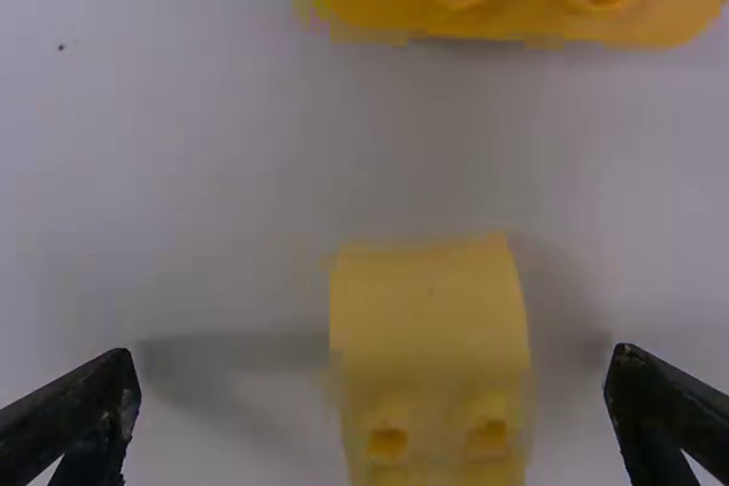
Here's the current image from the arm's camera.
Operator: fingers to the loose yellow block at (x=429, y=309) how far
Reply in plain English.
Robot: About 1.1 inches from the loose yellow block.
